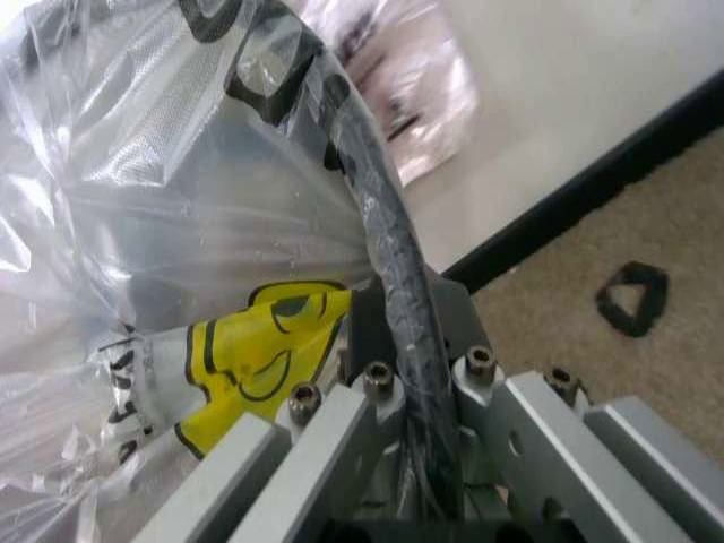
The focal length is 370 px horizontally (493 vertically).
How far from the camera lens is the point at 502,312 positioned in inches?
18.72

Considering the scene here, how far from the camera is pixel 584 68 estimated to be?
37.4 centimetres

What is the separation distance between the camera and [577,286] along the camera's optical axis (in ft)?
1.390

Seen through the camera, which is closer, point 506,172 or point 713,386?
point 713,386

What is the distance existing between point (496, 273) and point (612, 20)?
242 mm

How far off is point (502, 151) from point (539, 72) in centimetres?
7.0

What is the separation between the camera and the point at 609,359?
14.50 inches

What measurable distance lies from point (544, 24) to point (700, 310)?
0.249m

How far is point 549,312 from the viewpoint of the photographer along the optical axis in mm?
433

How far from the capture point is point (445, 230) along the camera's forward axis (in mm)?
474

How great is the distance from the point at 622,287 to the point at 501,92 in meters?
0.204

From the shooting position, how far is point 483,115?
0.401 meters

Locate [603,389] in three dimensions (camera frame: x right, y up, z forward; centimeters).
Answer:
(24.2, -8.5, 35.9)

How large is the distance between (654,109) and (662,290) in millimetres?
151

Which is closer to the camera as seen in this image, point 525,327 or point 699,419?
point 699,419

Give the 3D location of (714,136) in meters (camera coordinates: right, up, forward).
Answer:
(0.386, 0.113, 0.393)

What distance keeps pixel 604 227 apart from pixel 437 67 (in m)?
0.269

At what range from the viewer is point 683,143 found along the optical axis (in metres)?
0.402

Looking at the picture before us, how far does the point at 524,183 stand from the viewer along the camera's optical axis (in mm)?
439

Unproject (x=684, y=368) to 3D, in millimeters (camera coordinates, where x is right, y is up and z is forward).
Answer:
(293, -63, 324)
